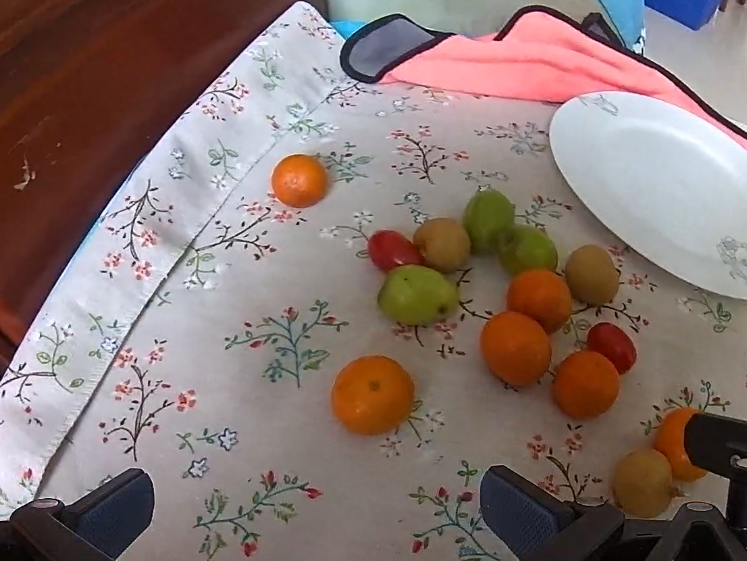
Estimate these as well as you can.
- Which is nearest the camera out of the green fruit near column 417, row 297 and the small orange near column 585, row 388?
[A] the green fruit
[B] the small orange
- [B] the small orange
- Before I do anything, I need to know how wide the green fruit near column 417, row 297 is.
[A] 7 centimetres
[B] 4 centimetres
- [B] 4 centimetres
